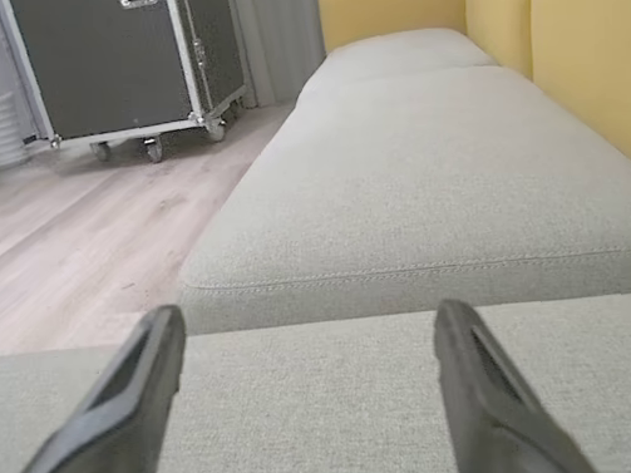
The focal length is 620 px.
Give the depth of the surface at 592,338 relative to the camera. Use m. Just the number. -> 0.371
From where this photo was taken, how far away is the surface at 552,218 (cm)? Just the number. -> 60.9
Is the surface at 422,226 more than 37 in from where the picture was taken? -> no
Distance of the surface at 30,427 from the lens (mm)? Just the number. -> 361
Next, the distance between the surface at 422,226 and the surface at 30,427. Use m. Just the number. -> 0.412
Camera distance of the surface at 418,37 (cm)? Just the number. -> 238.6
